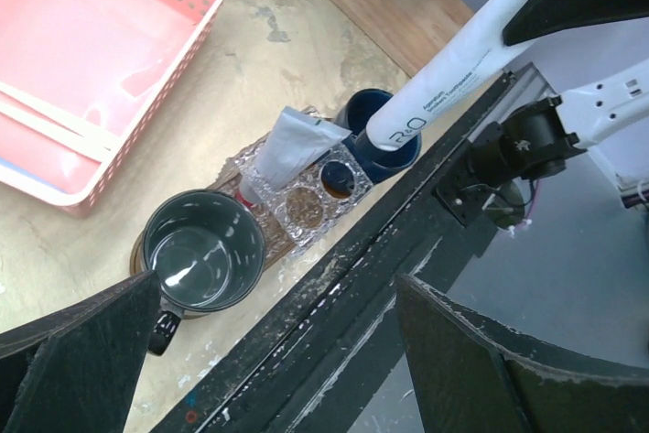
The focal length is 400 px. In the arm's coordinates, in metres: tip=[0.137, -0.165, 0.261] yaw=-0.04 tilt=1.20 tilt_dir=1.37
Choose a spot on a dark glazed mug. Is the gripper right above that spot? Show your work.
Dark glazed mug: at (203, 240)
Spot straight below the gripper: (208, 311)
Offset right in the image ≈ 0.004 m
Offset up in the image ≈ 0.069 m
Image right, in the arm's axes = (cos(yaw), sin(yaw)) = (cos(-0.04), sin(-0.04)) = (0.999, -0.040)
Image up, in the arm's axes = (-sin(yaw), cos(yaw)) = (0.040, 0.999)
Move = offset right × image right + offset up × image up = 0.004 × (0.999, -0.040) + 0.069 × (0.040, 0.999) = (0.007, 0.069) m
New position = tip + move = (0.137, -0.165) + (0.007, 0.069) = (0.144, -0.096) m
Distance to move = √(0.007² + 0.069²) = 0.069 m
Lined up (within 0.02 m)? 0.069 ≥ 0.02, so no
